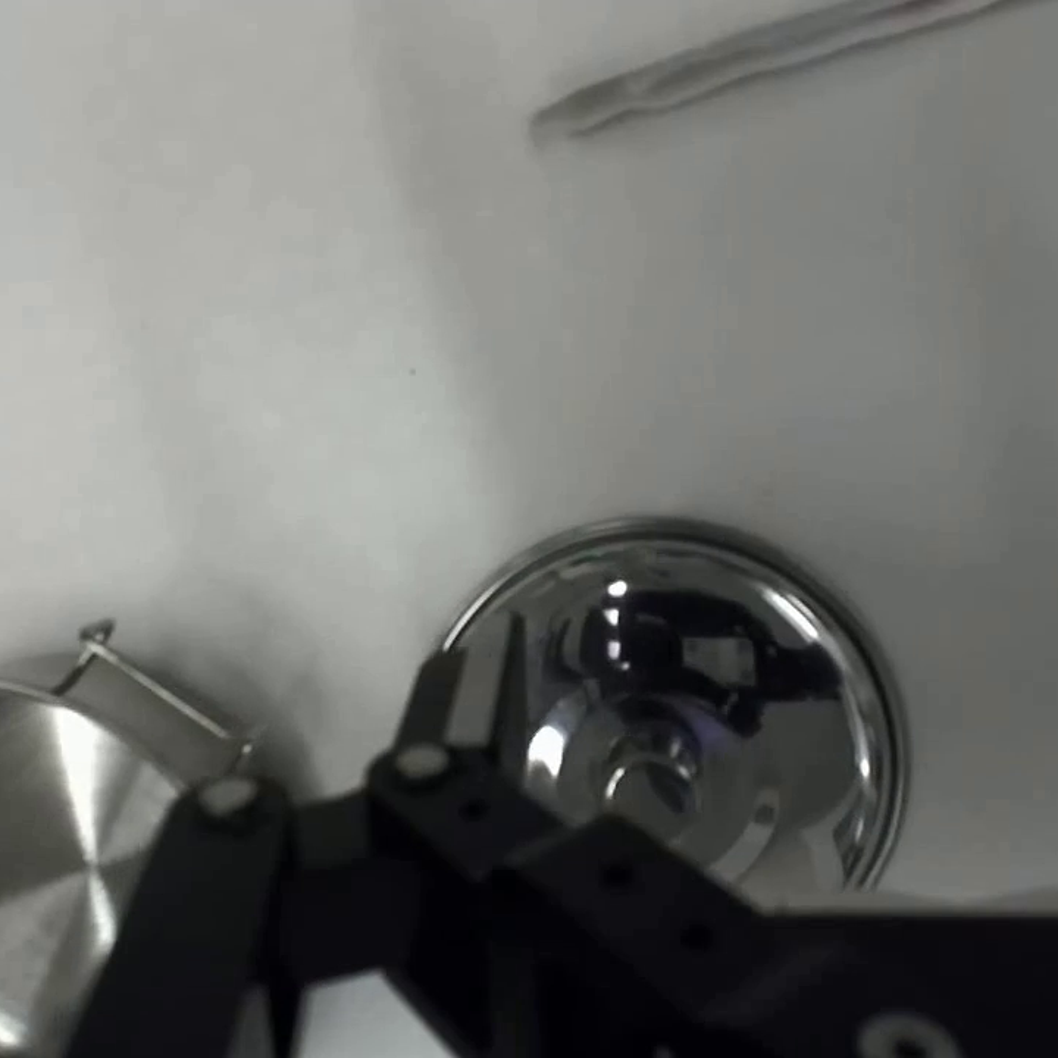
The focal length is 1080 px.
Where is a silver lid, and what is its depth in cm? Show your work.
Position in the image: (717, 717)
Edges: (475, 602), (906, 782)
Apparent span = sqrt((906 - 475)^2 + (782 - 602)^2) = 467 px
Actual span: about 8.8 cm
Depth = focal length * actual span / apparent span = 1080 * 8.8 / 467 = 20.4 cm
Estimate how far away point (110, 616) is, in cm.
21.2
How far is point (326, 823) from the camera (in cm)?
11.2
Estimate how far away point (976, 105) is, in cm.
18.5
